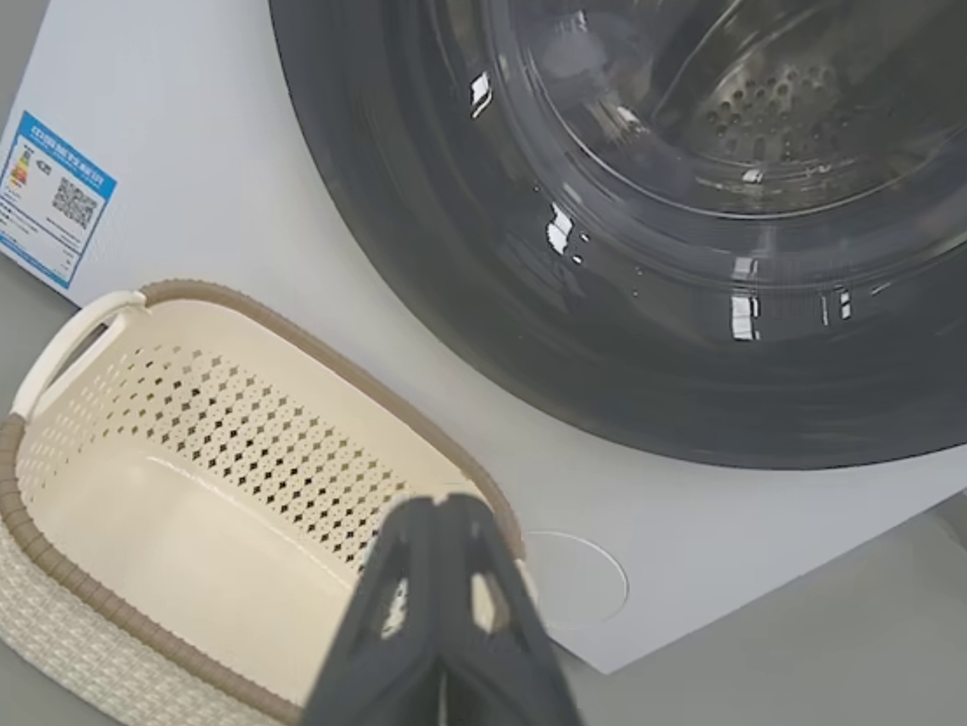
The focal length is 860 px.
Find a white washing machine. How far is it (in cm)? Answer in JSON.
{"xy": [749, 100], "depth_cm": 43.0}
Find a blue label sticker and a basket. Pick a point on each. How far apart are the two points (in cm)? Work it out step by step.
Blue label sticker: at (49, 200), depth ≈ 55.3 cm
Basket: at (205, 462), depth ≈ 59.8 cm
Offset across the image ≈ 19.7 cm
Depth offset = 59.8 - 55.3 = 4.5 cm
Total distance = √(offset across the image² + depth offset²) = √(19.7² + 4.5²) = 20.2 cm
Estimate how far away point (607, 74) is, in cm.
44.0
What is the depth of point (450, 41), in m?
0.43
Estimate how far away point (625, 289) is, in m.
0.46
